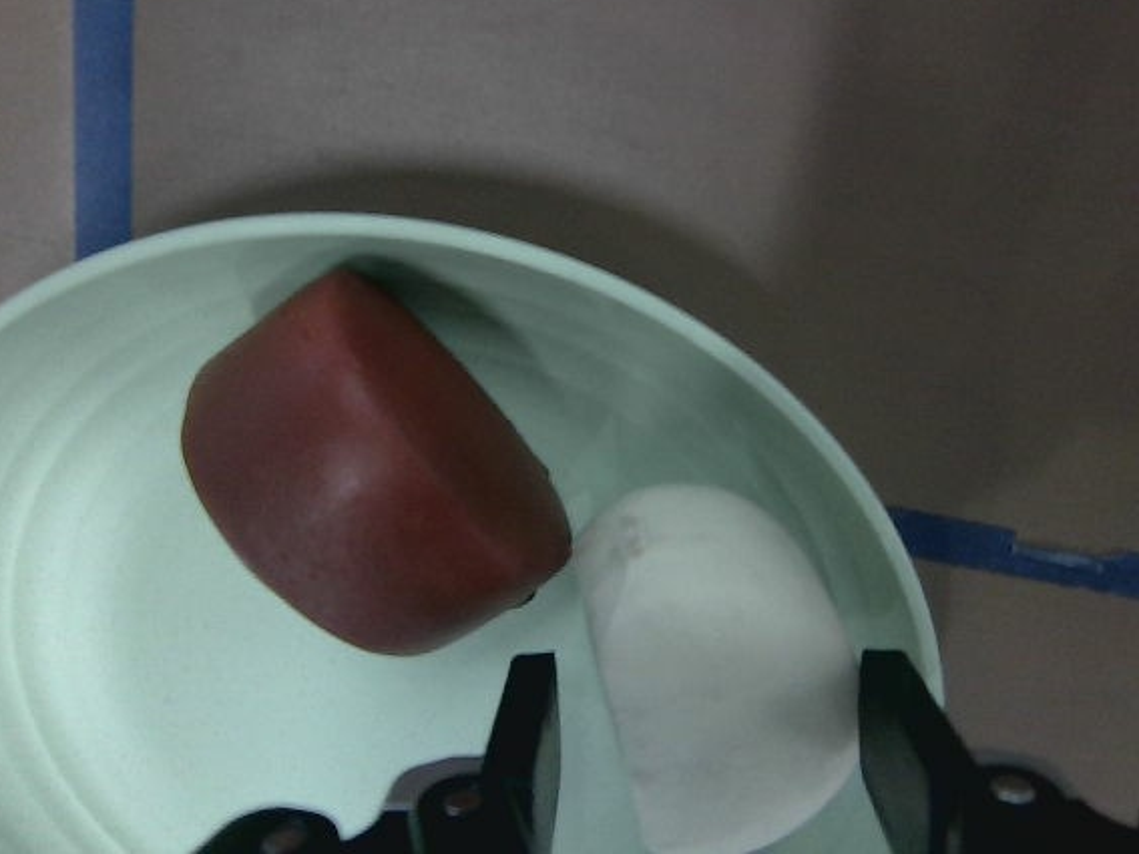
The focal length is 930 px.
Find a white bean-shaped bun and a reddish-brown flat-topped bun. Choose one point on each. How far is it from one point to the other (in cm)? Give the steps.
White bean-shaped bun: pixel (720, 696), depth ≈ 14.7 cm
Reddish-brown flat-topped bun: pixel (370, 473), depth ≈ 13.3 cm
Gap in the image plane ≈ 6.3 cm
Depth gap = 14.7 - 13.3 = 1.4 cm
Total distance = √(gap in the image plane² + depth gap²) = √(6.3² + 1.4²) = 6.5 cm
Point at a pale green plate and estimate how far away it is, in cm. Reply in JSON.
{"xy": [87, 696], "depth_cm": 19.1}
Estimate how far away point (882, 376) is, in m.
0.171
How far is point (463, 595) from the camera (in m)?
0.142
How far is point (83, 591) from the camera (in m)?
0.183
